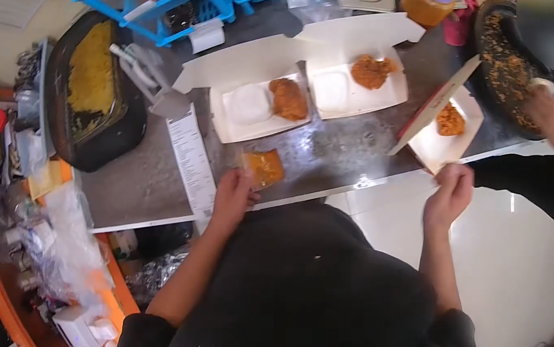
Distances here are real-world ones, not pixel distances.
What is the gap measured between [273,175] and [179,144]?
0.240 m

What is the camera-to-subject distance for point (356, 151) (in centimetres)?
50.6

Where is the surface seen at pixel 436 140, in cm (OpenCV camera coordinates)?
(35.1, -7.1, 46.9)

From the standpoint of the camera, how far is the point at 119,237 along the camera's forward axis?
129.8cm

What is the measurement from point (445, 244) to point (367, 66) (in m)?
0.355

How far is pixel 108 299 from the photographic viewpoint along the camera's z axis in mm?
680

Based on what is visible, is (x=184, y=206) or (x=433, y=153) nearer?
(x=433, y=153)

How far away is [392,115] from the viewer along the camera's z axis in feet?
1.579

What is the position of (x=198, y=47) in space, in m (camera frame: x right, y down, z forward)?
(-0.187, -0.293, 0.513)

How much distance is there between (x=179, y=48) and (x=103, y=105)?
11.01 inches

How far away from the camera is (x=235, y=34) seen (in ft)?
1.762

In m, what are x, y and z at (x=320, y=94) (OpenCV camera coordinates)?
(0.083, -0.152, 0.463)

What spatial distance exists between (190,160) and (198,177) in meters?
0.045

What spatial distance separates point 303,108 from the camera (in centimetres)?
48.3

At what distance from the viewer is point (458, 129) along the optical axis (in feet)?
1.433

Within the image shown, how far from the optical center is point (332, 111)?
1.531 feet

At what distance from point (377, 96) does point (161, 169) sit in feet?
1.747

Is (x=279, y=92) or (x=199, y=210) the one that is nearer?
(x=279, y=92)

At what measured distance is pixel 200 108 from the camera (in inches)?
21.33

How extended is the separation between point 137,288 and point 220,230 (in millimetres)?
1052
